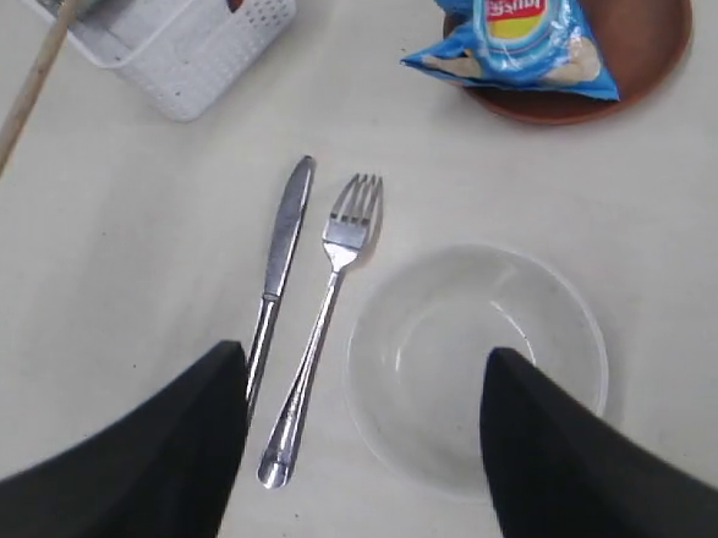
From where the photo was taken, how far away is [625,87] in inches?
14.41

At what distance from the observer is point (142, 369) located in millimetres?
396

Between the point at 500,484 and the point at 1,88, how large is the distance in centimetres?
53.0

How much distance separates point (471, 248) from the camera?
318 mm

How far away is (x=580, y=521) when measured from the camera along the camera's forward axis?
7.5 centimetres

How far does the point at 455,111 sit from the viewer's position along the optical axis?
0.397m

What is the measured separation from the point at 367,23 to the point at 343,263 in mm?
184

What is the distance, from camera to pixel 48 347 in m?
0.415

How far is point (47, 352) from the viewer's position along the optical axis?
1.358ft

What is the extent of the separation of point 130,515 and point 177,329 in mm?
348

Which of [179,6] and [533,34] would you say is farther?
[179,6]

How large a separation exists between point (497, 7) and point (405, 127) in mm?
97

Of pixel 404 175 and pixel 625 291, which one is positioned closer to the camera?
pixel 625 291

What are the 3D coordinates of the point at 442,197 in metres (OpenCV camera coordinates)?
(0.053, -0.046, 0.383)

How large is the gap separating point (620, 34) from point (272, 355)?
11.74 inches

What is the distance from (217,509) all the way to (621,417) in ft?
0.926

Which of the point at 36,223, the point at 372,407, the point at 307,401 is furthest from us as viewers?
the point at 36,223

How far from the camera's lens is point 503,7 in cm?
33.5

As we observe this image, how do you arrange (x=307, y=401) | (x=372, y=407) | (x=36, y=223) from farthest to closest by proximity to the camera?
(x=36, y=223) → (x=307, y=401) → (x=372, y=407)

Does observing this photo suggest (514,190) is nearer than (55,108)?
Yes

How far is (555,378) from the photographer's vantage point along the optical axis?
32.8 centimetres

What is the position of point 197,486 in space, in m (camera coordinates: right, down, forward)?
(-0.024, 0.032, 0.090)

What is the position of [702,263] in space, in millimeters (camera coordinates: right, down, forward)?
(190, -3, 340)
